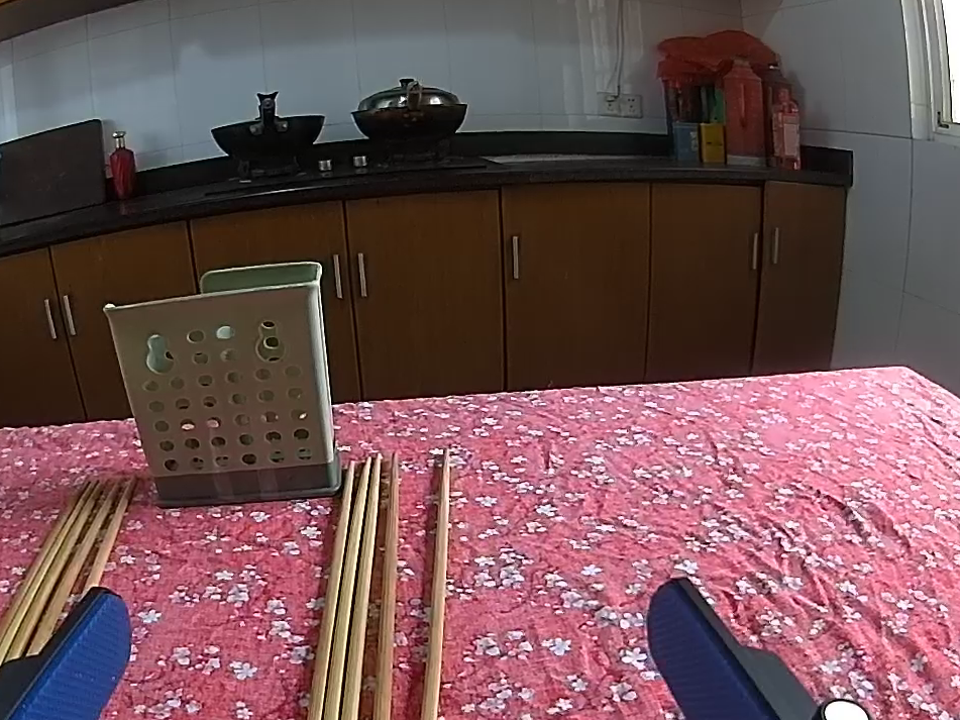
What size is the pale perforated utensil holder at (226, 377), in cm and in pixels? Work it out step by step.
Real size ~ 15.5 cm
Edge pixels: (211, 272), (233, 502)
Apparent size = sqrt((233 - 211)**2 + (502 - 272)**2) = 231 px
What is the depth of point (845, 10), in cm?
122.2
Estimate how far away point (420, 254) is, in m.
1.477
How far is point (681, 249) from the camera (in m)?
1.515
